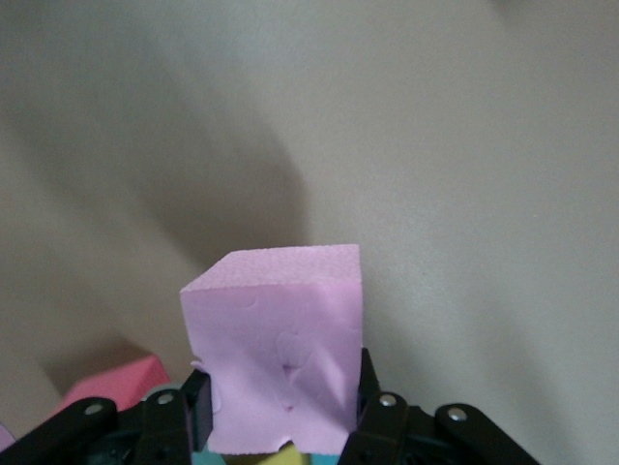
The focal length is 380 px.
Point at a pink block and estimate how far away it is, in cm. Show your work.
Location: (274, 315)
Edges: (196, 355), (360, 348)
Size in the image = √((360 − 196)² + (355 − 348)²) = 164 px
True size ≈ 5.5 cm
Depth = focal length × true size ÷ size in the image = 380 × 5.5 ÷ 164 = 12.7 cm
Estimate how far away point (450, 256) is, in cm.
24.9
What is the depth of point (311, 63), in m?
0.21
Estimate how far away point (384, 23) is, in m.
0.21
